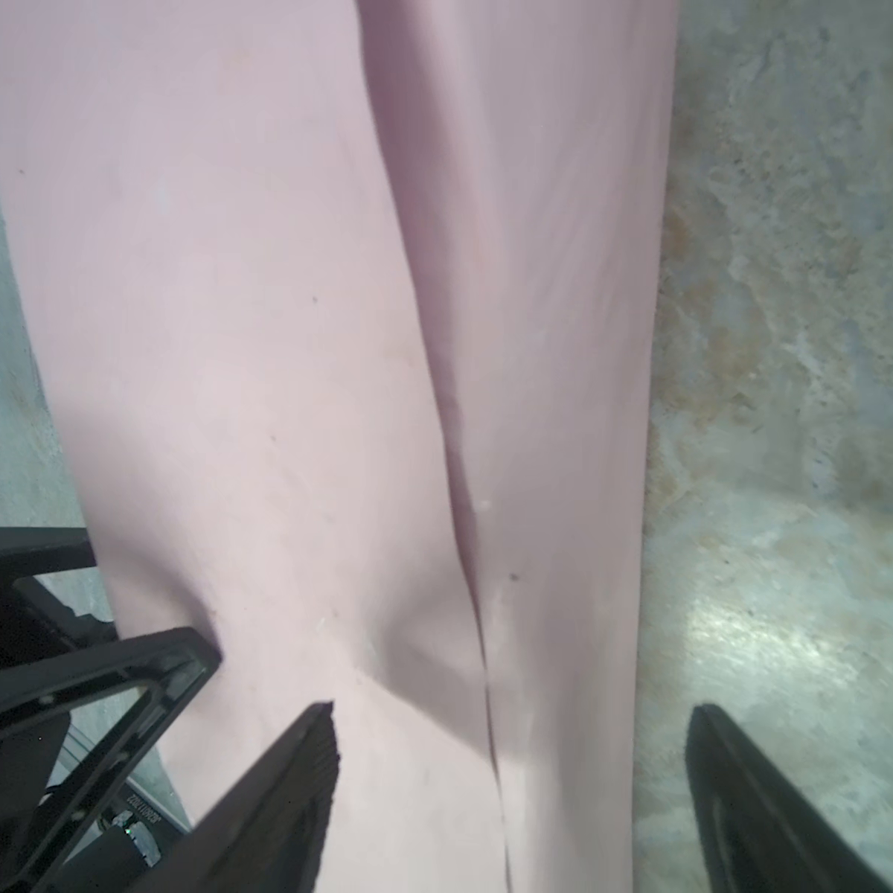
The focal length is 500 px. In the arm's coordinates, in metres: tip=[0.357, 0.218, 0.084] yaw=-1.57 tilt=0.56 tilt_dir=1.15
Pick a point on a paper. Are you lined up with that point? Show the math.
Paper: pixel (300, 348)
Spot straight below the gripper: (622, 568)
Gap right in the picture ≈ -0.041 m
Gap up in the picture ≈ 0.066 m
Picture right, in the arm's axes = (cos(yaw), sin(yaw)) = (cos(-1.57), sin(-1.57)) = (0.001, -1.000)
Picture up, in the arm's axes = (-sin(yaw), cos(yaw)) = (1.000, 0.001)
Move = gap right * picture right + gap up * picture up = -0.041 * (0.001, -1.000) + 0.066 * (1.000, 0.001) = (0.066, 0.041) m
Goal = tip + move = (0.357, 0.218) + (0.066, 0.041) = (0.423, 0.259) m
Distance to move = sqrt(0.066^2 + 0.041^2) = 0.078 m
Lined up (within 0.02 m)? 0.078 >= 0.02, so no
